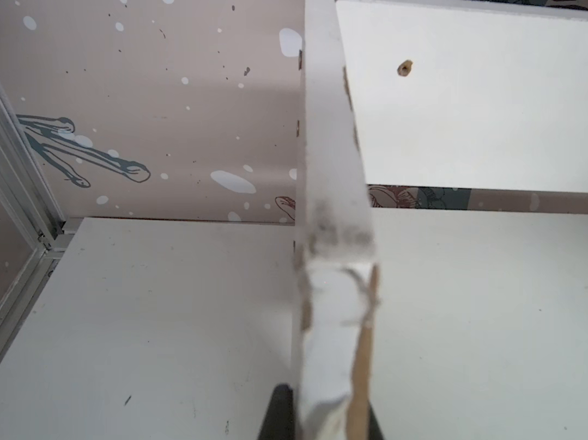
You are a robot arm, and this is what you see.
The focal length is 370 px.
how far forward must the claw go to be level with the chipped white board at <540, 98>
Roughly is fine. approx. 0.09 metres
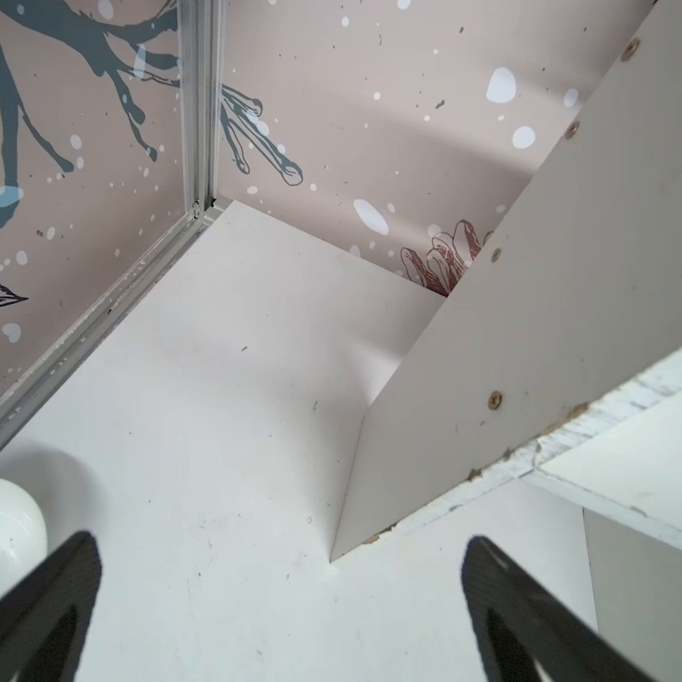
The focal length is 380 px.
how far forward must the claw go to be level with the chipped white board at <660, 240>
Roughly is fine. approx. 0.05 metres
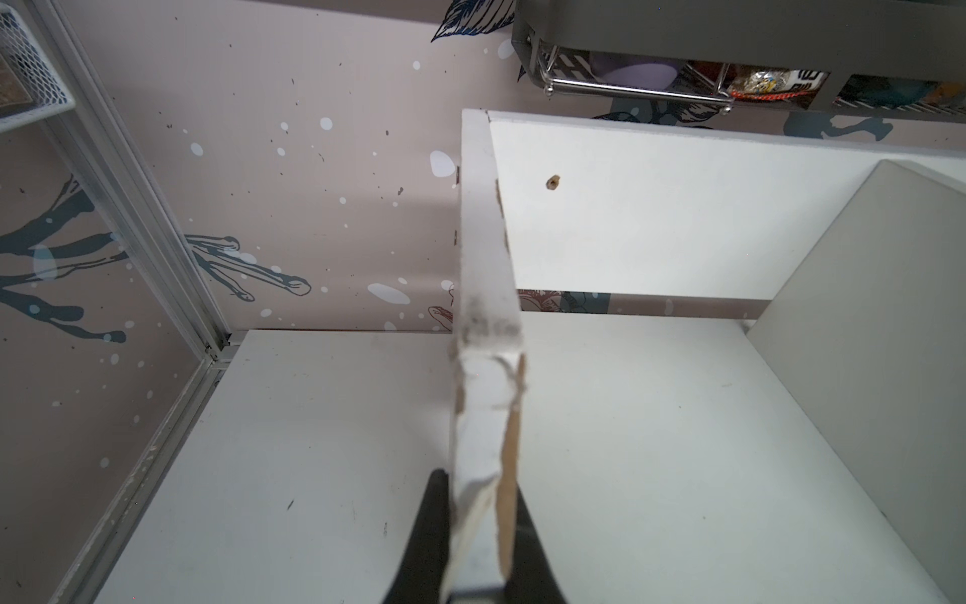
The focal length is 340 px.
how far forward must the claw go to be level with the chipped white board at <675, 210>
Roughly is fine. approx. 0.09 metres
